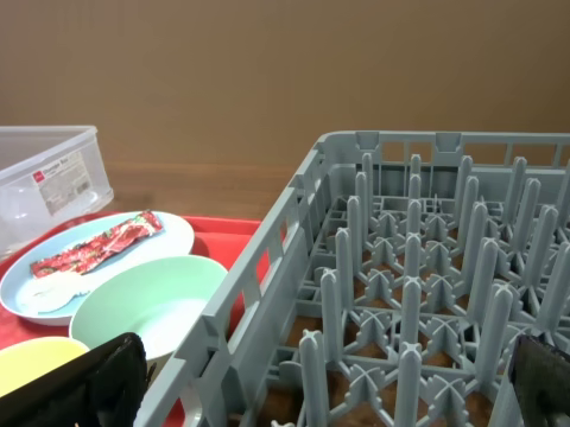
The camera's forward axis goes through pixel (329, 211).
**Determine the vector, in cm, from the camera's origin to the red wrapper, with components along x right, y down, z forward.**
(-26.8, 5.1, 41.1)

**Can you work out the 3D position of the white label relative to the camera? Please use x right, y down, z forward and give the numbers in cm.**
(-33.7, -4.3, 48.3)

